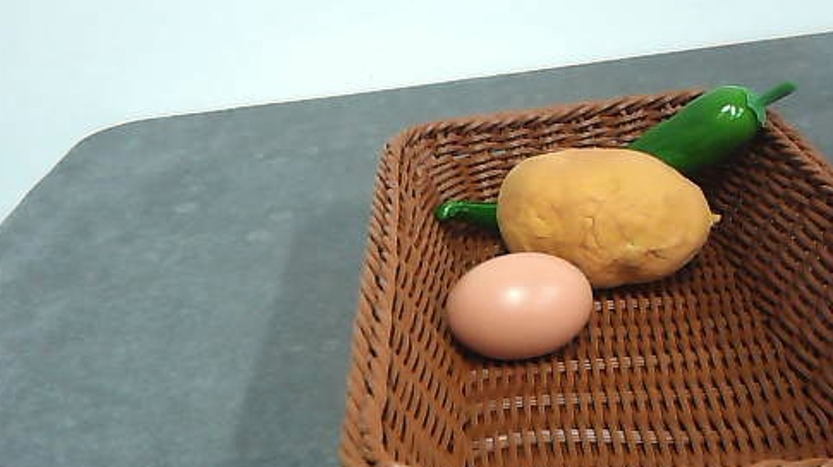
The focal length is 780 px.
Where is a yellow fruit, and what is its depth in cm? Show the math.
Location: (612, 212)
Opposite edges: (509, 172), (695, 252)
Apparent size = √((695 - 509)² + (252 - 172)²) = 202 px
Physical size ≈ 8.9 cm
Distance from the camera = focal length × physical size / apparent size = 780 × 8.9 / 202 = 34.4 cm
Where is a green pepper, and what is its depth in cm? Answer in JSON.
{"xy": [715, 122], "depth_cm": 36.3}
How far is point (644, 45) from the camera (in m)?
0.694
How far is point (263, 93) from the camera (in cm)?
69.9
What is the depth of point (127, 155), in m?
0.641
